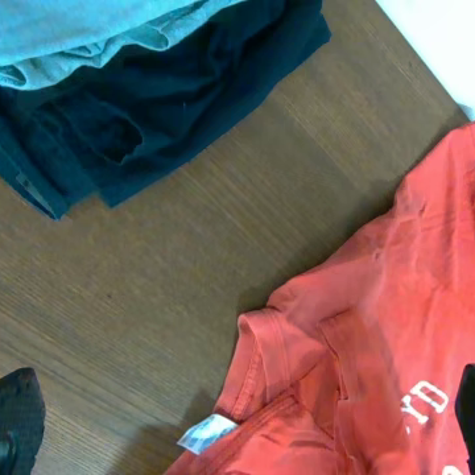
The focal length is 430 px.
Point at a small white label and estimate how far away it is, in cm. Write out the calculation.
Location: (203, 434)
Endpoints: (184, 448), (225, 419)
Size in the image = sqrt((225 - 184)^2 + (448 - 419)^2) = 50 px
Real size ≈ 3.6 cm
Depth = focal length * real size / size in the image = 430 * 3.6 / 50 = 31.0 cm
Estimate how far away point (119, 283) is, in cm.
30.1
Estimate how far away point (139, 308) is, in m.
0.31
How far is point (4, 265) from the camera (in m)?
0.27
